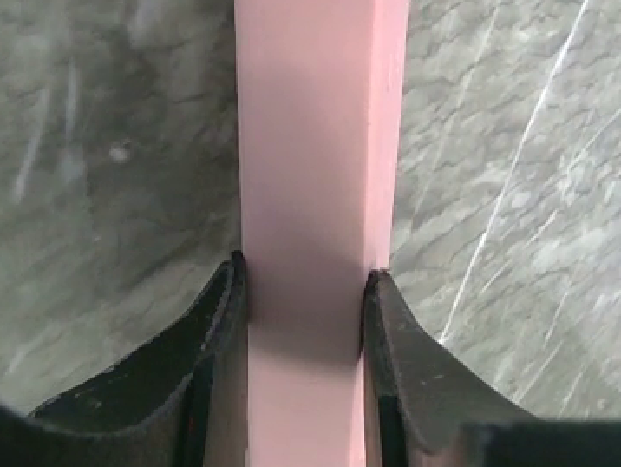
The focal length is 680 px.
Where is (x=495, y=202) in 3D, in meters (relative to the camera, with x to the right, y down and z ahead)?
(0.065, -0.011, 0.236)

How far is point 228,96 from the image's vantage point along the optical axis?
15.8 cm

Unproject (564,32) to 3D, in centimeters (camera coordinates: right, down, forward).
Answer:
(8.5, -6.7, 21.8)

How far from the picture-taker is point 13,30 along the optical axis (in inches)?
4.99

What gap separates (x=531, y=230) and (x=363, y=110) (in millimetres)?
159

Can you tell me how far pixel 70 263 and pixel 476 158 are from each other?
0.428 ft

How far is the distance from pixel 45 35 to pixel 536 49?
15.1cm

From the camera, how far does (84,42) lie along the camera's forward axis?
135 millimetres

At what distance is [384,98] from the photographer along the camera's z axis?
4.82 inches

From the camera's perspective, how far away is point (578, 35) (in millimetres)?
223

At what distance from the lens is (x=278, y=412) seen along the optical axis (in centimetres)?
15.6

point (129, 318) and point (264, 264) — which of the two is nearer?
point (264, 264)

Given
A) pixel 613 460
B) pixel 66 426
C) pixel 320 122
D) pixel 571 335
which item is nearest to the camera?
pixel 613 460

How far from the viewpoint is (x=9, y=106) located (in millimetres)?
132

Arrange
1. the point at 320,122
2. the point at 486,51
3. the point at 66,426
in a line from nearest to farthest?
the point at 66,426, the point at 320,122, the point at 486,51

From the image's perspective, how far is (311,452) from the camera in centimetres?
16.0

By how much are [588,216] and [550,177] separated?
0.136ft

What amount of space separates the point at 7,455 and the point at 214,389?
1.90 inches

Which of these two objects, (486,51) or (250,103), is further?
(486,51)

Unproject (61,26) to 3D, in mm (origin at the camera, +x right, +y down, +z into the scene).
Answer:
(-48, -40, 131)

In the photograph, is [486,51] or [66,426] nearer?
[66,426]

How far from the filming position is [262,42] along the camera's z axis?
11.7 centimetres

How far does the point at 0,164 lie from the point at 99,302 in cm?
4.2
